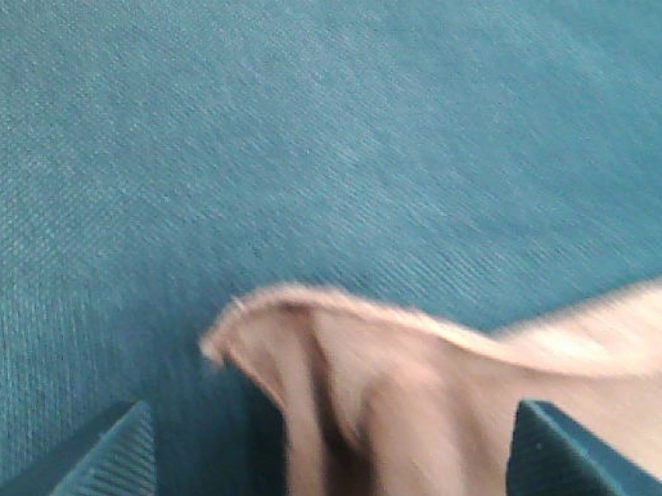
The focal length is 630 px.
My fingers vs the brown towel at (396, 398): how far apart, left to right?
Roughly 1.6 centimetres right.
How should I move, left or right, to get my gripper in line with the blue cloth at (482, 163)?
The blue cloth at (482, 163)? right.
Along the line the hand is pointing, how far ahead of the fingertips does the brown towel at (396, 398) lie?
The brown towel at (396, 398): 2.9 centimetres.
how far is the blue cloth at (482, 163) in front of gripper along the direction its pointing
The blue cloth at (482, 163): 9.8 centimetres.
